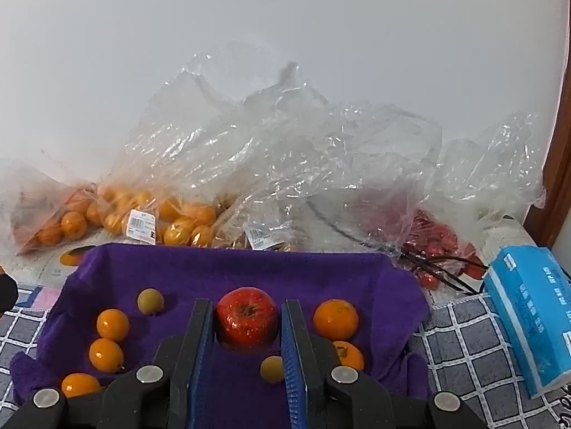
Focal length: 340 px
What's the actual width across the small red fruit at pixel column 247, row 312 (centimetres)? about 2.0 cm
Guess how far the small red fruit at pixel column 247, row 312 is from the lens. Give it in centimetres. about 11.1 cm
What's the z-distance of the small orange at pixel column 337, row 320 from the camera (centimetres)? about 29.0 cm
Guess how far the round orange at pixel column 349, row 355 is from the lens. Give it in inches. about 9.9 in
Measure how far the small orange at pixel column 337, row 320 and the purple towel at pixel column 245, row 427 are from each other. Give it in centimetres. about 12.4 cm
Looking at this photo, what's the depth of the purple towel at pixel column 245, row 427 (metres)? about 0.240 m
